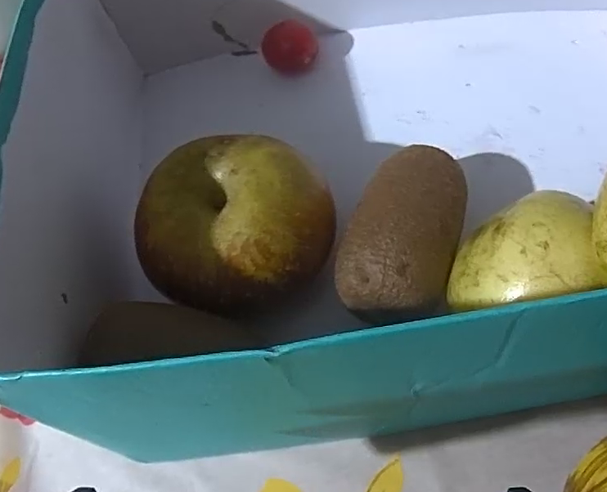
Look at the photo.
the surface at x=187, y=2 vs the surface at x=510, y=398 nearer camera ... surface at x=510, y=398
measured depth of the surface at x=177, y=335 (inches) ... 7
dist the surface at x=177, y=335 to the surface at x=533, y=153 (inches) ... 7
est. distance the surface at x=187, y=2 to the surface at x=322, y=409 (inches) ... 8
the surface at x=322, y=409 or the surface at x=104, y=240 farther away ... surface at x=104, y=240
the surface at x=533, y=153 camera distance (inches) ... 10
